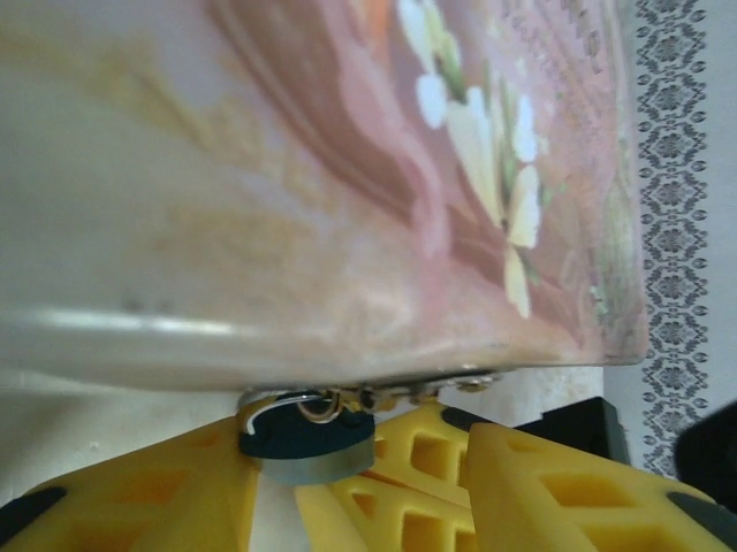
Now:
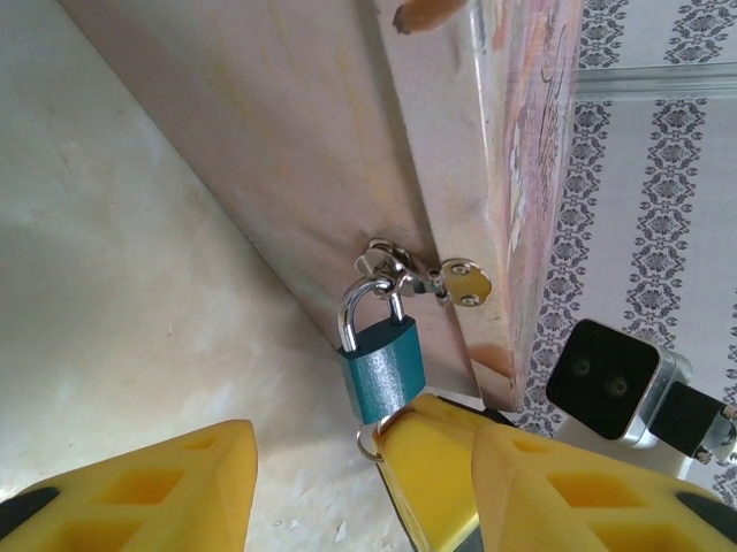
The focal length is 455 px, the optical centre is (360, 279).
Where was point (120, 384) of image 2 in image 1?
out of view
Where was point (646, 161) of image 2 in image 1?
out of view
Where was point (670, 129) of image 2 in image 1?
out of view
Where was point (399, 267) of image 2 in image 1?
moved
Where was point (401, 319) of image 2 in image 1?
moved
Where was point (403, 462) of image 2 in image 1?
moved
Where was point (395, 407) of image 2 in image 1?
moved
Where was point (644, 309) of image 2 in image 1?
out of view
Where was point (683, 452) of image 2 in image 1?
moved
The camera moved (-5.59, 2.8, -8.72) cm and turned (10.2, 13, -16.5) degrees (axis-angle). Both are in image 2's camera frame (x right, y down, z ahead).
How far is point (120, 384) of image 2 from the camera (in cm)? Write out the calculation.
In image 1: out of view, so can't triangulate
Depth by eye ≈ 11.8 cm
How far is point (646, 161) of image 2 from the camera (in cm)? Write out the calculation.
In image 1: out of view, so can't triangulate
Depth by eye ≈ 72.9 cm
